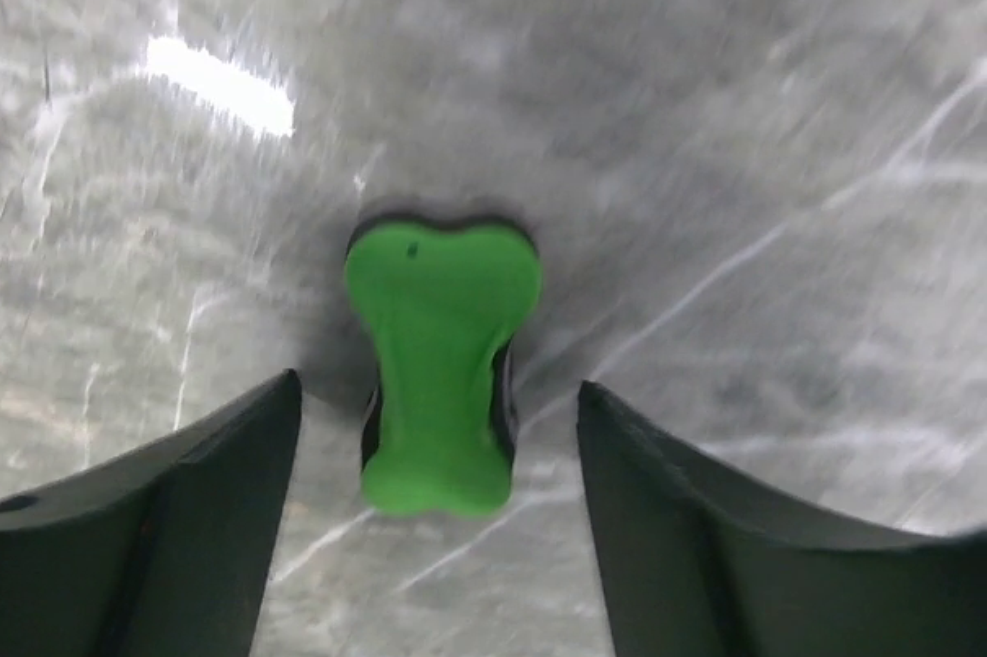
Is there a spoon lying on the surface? No, there is no spoon on the surface.
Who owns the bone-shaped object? The photo can't show who owns it.
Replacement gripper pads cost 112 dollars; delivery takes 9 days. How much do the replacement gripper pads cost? The replacement gripper pads cost 112 dollars.
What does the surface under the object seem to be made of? Marble or a marble-look material
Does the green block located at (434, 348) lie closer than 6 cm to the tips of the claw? Yes
